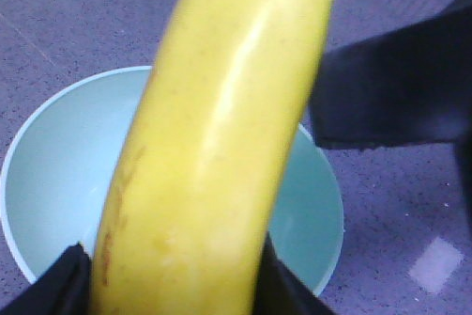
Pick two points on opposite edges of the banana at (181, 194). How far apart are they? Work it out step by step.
Actual size ≈ 3.7 cm
Endpoints: (113, 179), (270, 215)
Size in pixels = √((270 − 113)² + (215 − 179)²) = 161 px
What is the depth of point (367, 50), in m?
0.122
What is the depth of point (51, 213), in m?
0.296
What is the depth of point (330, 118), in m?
0.130
